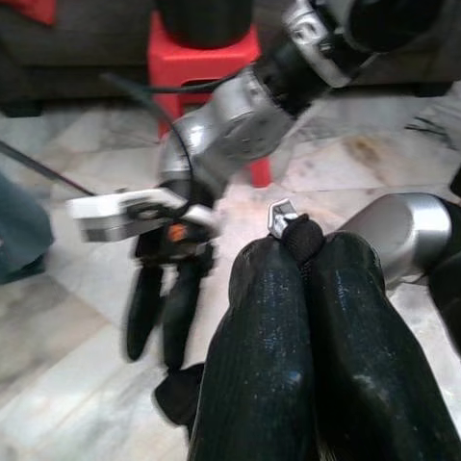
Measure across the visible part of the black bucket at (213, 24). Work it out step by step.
Actual span: about 20.2 cm
Opposite edges: (164, 24), (250, 24)
Span in pixels = 250 - 164 = 86 px
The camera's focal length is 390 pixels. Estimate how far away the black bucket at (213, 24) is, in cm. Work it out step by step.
Distance = focal length * actual span / span in pixels = 390 * 20.2 / 86 = 91.6 cm
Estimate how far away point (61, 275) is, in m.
1.040
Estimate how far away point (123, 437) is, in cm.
83.4
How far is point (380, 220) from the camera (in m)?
0.336
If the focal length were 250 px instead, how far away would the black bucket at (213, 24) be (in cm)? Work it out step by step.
Distance = focal length * actual span / span in pixels = 250 * 20.2 / 86 = 58.7 cm
